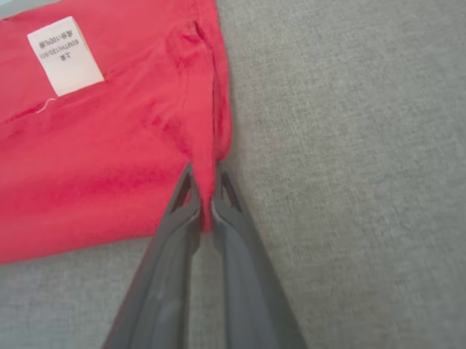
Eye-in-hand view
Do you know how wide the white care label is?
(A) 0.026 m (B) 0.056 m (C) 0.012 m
A
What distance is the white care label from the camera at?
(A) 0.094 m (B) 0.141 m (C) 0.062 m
B
